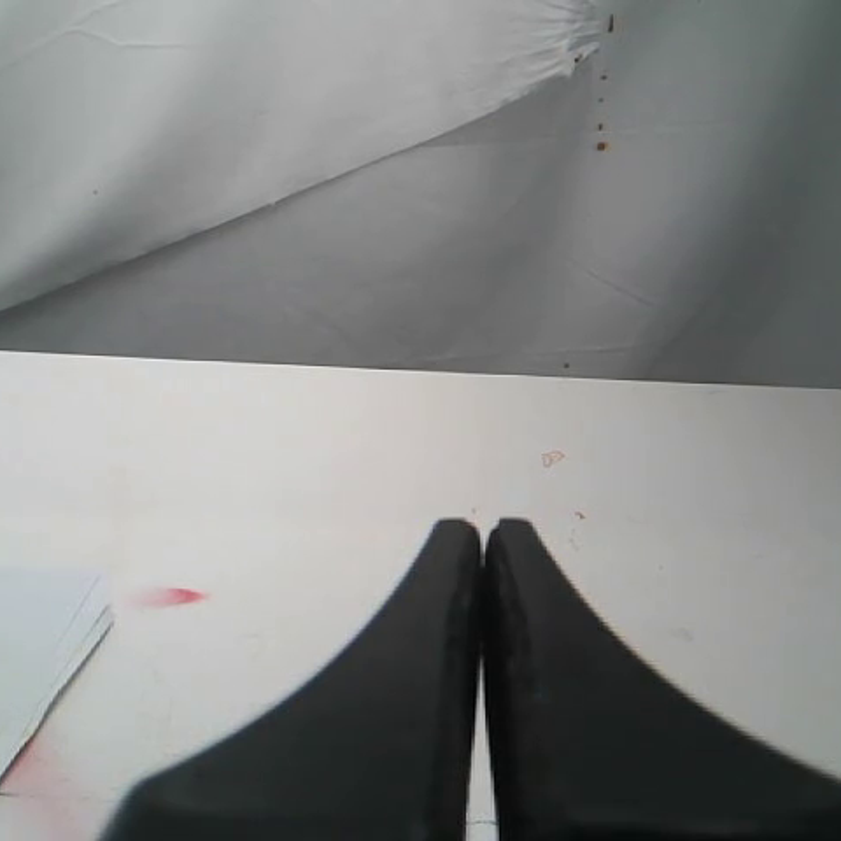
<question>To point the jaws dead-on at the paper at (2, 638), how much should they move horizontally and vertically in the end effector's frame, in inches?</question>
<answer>Left: 8.3 inches and down: 6.8 inches</answer>
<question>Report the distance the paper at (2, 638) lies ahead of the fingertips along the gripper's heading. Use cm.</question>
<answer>Around 23.3 centimetres</answer>
